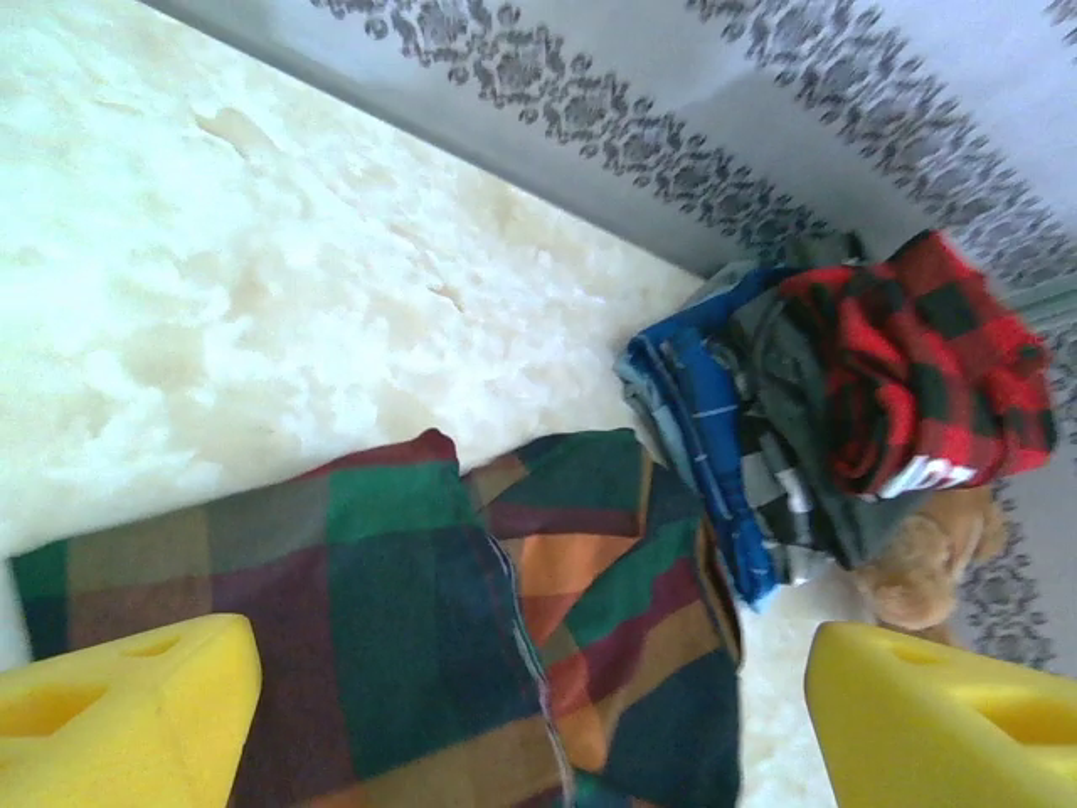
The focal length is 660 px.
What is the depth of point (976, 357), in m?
0.457
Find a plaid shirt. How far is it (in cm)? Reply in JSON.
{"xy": [936, 382], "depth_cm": 41.8}
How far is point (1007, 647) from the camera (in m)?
0.700
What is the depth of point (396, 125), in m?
0.459
